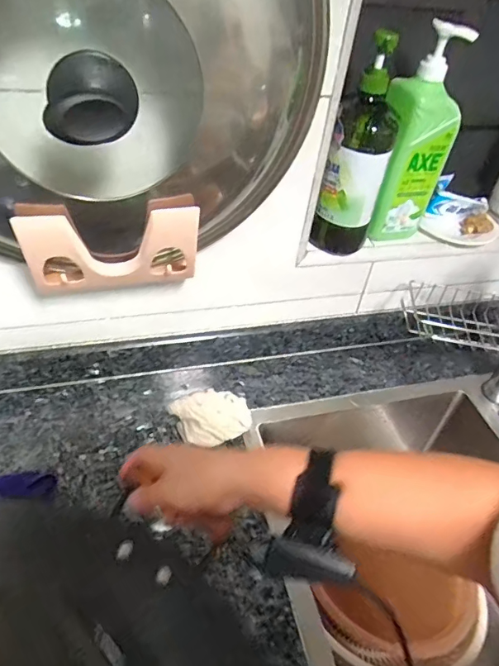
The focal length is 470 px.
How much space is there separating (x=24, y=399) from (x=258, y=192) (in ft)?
1.467

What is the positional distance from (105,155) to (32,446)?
39.3 centimetres

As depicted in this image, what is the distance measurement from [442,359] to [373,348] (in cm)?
12.3

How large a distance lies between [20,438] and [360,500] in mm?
491

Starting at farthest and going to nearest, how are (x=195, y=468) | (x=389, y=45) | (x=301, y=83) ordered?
(x=389, y=45)
(x=301, y=83)
(x=195, y=468)

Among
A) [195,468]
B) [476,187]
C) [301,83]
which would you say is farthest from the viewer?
[476,187]

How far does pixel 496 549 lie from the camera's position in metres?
0.313

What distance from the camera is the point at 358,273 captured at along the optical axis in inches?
29.97

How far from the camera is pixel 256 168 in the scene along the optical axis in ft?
1.773

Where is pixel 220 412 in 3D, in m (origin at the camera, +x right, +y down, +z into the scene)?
(-0.039, 0.110, 0.649)

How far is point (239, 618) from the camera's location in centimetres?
50.6

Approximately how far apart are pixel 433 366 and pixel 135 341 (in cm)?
51.3

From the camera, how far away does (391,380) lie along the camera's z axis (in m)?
0.796

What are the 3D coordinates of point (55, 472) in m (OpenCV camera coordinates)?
(-0.252, 0.181, 0.610)

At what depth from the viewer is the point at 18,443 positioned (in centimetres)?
63.6

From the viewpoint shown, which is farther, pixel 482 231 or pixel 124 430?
pixel 482 231

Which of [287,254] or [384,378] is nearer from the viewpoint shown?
[287,254]

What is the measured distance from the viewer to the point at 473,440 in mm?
763

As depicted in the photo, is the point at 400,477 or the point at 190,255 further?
the point at 190,255

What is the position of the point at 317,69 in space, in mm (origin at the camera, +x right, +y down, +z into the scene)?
(72, -276, 492)

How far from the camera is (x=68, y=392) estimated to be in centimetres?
70.6

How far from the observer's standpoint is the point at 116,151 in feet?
1.686

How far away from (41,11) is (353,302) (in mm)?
575
